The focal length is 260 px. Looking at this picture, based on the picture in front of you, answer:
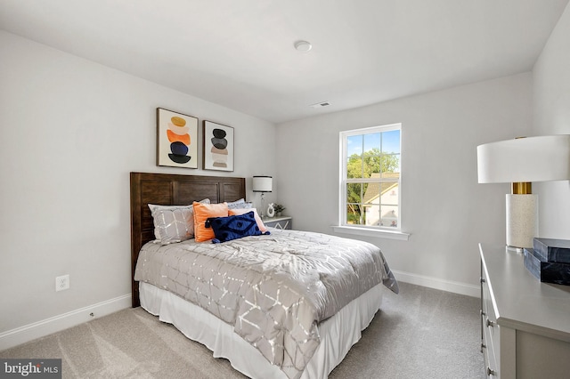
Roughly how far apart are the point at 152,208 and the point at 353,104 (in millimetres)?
2972

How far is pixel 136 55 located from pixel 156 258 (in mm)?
1940

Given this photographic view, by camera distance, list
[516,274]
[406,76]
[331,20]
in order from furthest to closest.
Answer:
[406,76]
[331,20]
[516,274]

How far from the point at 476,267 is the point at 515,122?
167cm

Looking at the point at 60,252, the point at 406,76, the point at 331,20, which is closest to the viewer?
the point at 331,20

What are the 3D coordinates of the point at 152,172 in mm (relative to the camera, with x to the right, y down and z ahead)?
(-1544, -203, 3000)

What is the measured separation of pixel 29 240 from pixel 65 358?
100cm

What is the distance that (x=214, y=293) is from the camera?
1.93m

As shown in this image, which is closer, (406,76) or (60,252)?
(60,252)

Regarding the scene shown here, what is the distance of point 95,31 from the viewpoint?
204 cm

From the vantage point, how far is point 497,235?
9.43 feet

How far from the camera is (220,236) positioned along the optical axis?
2.63m

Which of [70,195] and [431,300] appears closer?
[70,195]

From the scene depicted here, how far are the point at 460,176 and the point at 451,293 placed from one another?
140cm

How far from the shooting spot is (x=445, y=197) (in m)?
3.17

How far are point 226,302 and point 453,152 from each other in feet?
9.99

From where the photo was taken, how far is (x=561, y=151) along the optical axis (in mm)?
1316

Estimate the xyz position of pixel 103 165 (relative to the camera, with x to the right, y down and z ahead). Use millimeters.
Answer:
(-1831, -247, 2596)

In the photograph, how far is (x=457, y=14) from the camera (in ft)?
5.99

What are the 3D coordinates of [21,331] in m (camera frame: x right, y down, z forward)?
(-2.14, 1.16, 2.09)

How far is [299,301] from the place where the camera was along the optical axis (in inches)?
59.7

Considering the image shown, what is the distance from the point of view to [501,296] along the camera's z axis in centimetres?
99

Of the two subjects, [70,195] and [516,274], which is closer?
[516,274]
